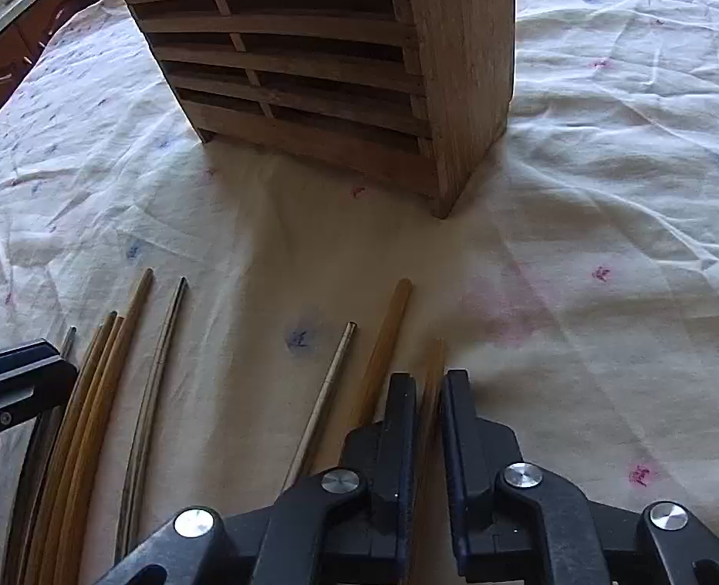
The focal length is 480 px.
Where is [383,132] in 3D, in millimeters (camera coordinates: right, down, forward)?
(7, -52, 148)

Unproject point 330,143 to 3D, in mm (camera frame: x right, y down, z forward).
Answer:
(-11, -53, 164)

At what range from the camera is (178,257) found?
18.1 centimetres

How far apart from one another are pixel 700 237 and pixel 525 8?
175mm

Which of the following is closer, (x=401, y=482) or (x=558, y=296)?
(x=401, y=482)

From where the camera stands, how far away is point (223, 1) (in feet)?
0.43

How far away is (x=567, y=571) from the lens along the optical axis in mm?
51

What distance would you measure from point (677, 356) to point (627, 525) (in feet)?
0.23

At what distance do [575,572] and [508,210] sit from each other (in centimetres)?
12.4

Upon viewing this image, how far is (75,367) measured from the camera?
16.6 cm

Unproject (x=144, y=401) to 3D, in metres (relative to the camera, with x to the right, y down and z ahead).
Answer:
(-0.074, 0.037, 0.148)

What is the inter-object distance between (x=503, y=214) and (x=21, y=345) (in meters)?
0.19

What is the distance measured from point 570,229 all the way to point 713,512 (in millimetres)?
99

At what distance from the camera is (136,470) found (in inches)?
5.33

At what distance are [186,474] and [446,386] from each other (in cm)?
8.4

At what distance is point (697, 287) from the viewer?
0.12 meters

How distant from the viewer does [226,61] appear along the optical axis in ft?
0.51

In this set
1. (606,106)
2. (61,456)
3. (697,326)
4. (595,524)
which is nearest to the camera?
(595,524)

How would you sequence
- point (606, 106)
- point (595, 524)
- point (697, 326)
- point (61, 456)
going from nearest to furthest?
point (595, 524), point (697, 326), point (61, 456), point (606, 106)

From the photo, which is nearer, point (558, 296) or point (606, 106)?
point (558, 296)

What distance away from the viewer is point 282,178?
18.9 centimetres

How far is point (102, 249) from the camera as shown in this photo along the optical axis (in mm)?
197
